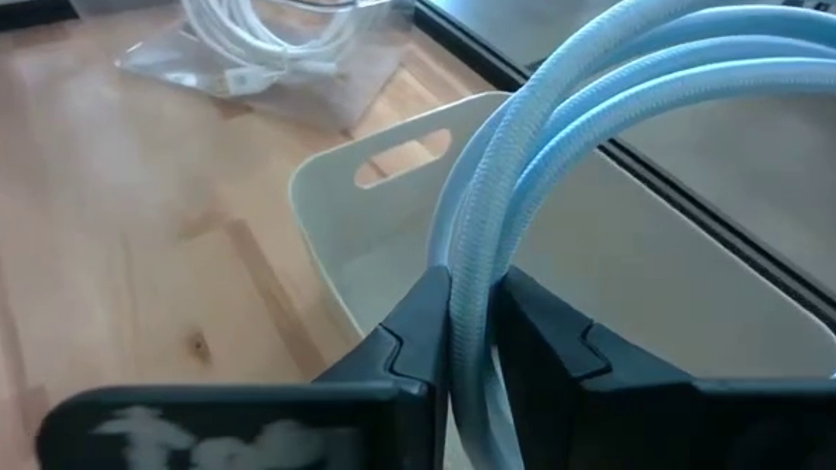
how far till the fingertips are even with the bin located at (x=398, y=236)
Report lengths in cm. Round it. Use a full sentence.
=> Projected onto the approach axis, the distance from the fingertips to the bin located at (x=398, y=236) comes to 15 centimetres.
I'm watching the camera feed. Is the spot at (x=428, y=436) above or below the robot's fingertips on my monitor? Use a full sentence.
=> In the camera image, the spot at (x=428, y=436) is below the robot's fingertips.
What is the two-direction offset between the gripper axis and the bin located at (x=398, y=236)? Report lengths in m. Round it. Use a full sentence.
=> The in-plane displacement from the gripper axis to the bin located at (x=398, y=236) amounts to 0.03 metres to the left and 0.05 metres down.
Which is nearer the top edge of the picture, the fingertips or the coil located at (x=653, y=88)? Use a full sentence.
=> The coil located at (x=653, y=88) is closer to the top edge than the fingertips.
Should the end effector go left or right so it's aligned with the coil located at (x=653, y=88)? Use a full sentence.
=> With respect to the fingers, the coil located at (x=653, y=88) is located on the right.
